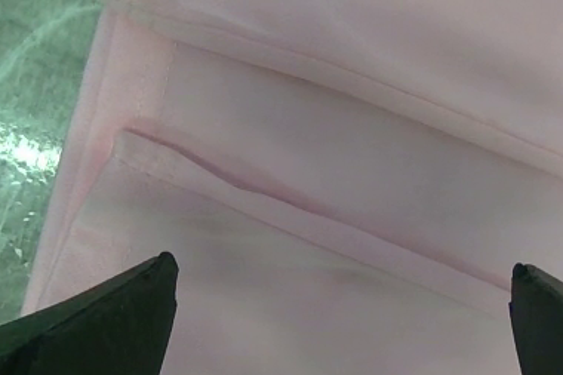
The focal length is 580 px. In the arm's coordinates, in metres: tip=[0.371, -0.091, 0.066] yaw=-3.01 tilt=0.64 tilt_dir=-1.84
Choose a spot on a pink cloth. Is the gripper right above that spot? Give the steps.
Pink cloth: pixel (391, 74)
Spot straight below the gripper: (306, 211)
Offset right in the picture ≈ 0.029 m
Offset up in the picture ≈ 0.046 m
Picture right, in the arm's axes = (cos(yaw), sin(yaw)) = (cos(-3.01), sin(-3.01)) = (-0.991, -0.131)
Picture up, in the arm's axes = (-sin(yaw), cos(yaw)) = (0.131, -0.991)
Move = offset right × picture right + offset up × picture up = 0.029 × (-0.991, -0.131) + 0.046 × (0.131, -0.991) = (-0.023, -0.049) m
Goal = tip + move = (0.371, -0.091) + (-0.023, -0.049) = (0.348, -0.140) m
Distance to move = √((-0.023)² + (-0.049)²) = 0.054 m
Lined up (within 0.02 m)? 0.054 ≥ 0.02, so no
